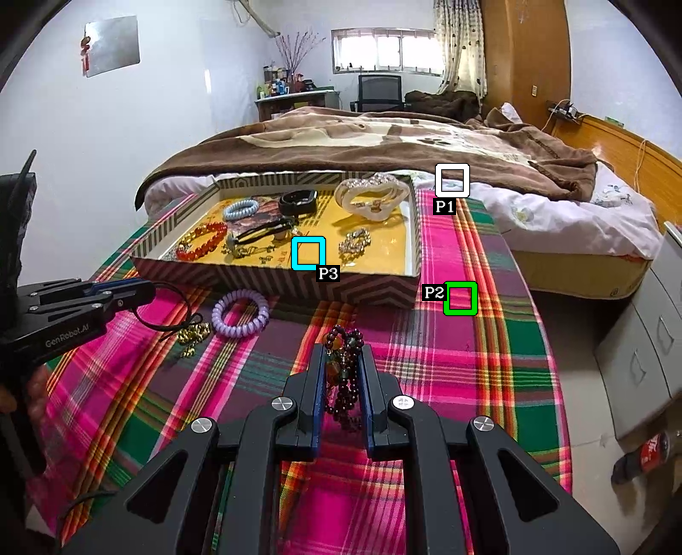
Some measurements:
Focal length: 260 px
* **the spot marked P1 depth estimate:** 21.1 in
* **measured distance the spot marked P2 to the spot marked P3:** 6.1 in
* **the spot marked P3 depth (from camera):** 10.5 in
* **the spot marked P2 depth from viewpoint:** 8.4 in
